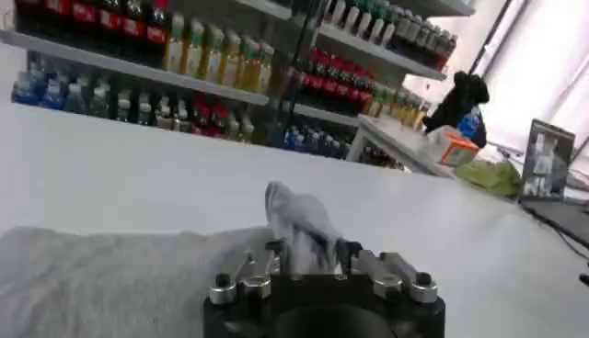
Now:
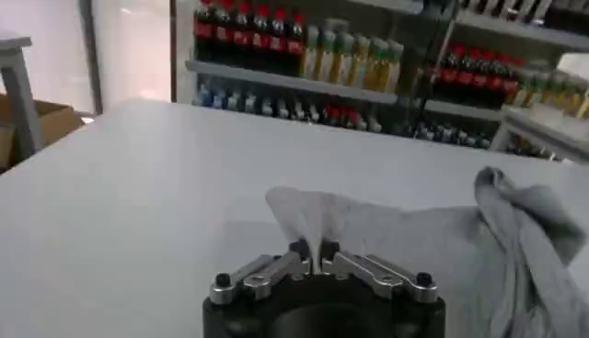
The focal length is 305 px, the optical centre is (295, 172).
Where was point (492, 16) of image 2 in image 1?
[351, 33]
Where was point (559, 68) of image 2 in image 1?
[402, 85]
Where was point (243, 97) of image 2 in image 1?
[91, 85]
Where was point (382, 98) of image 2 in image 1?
[254, 99]
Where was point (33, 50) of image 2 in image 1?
out of view
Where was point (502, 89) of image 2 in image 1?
[359, 99]
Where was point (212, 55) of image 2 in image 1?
[40, 28]
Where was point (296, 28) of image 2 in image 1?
[157, 14]
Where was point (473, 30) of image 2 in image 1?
[338, 43]
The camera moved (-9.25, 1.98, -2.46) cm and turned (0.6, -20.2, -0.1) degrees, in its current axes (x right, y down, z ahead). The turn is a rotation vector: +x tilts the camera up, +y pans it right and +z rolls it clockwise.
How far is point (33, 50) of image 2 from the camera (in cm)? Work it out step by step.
Match in image 1: out of view, so can't triangulate
Depth by eye ≈ 169.1 cm
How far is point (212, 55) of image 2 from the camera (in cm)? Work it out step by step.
Match in image 1: (40, 28)
Lens distortion: small
Corrected for the turn = (40, 28) rotated by (-0.6, 20.2, 0.1) degrees = (187, 58)
Disparity in x = 187 - 212 = -25 px
Pixels from centre = 187 - 295 = -108 px
Depth = (focal length * move right - pixels from centre * move ahead) / disparity = (305 * (-9.25) - (-108) * (-2.46)) / (-25) = (-2821.25 - 265.68) / (-25) = -3086.93 / (-25) = 123.5 cm
